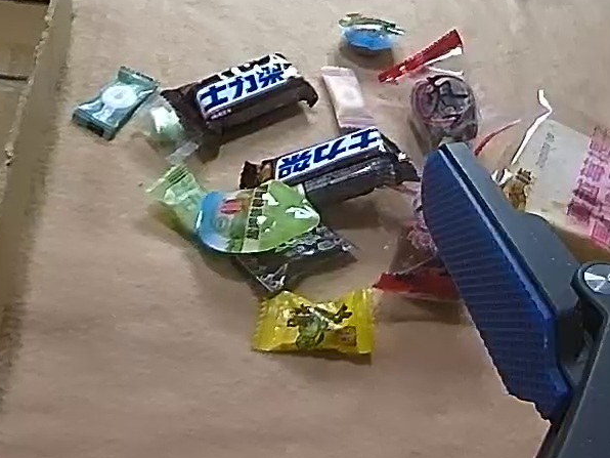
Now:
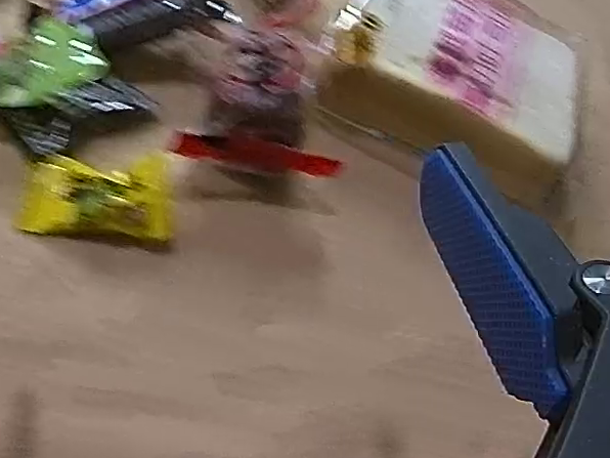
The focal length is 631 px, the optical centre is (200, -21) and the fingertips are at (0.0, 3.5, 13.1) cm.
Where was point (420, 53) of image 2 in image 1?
[561, 200]
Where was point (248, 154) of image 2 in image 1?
[430, 286]
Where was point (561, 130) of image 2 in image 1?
out of view
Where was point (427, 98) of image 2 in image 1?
[566, 237]
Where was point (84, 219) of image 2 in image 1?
[304, 340]
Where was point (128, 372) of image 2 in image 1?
[338, 454]
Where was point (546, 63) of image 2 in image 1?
out of view
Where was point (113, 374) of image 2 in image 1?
[326, 456]
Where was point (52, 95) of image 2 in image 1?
[278, 244]
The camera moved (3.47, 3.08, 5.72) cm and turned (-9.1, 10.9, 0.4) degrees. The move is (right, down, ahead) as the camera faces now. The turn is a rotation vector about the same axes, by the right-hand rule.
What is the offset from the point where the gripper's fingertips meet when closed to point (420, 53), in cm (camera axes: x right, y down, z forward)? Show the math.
Same point in image 1: (561, 200)
Lens distortion: too large to triangulate
Estimated depth ≈ 22.8 cm
Right of the camera ≈ 8.3 cm
Down from the camera ≈ 2.8 cm
Offset = (right, down, depth) - fingertips = (8.3, 2.8, 22.8) - (0.0, 3.5, 13.1) = (8.3, -0.7, 9.7) cm
If I closed now, would that point be between the fingertips? no
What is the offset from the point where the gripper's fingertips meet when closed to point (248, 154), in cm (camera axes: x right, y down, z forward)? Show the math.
Same point in image 1: (430, 286)
Lens distortion: too large to triangulate
Estimated depth ≈ 19.8 cm
Right of the camera = (x - centre x) × depth / focal length = (248 - 200) × 19.8 / 631 = 1.5 cm
Down from the camera = (y - centre y) × depth / focal length = (154 - (-21)) × 19.8 / 631 = 5.5 cm
Offset = (right, down, depth) - fingertips = (1.5, 5.5, 19.8) - (0.0, 3.5, 13.1) = (1.5, 2.0, 6.7) cm
If I closed now, would that point be between the fingertips? no
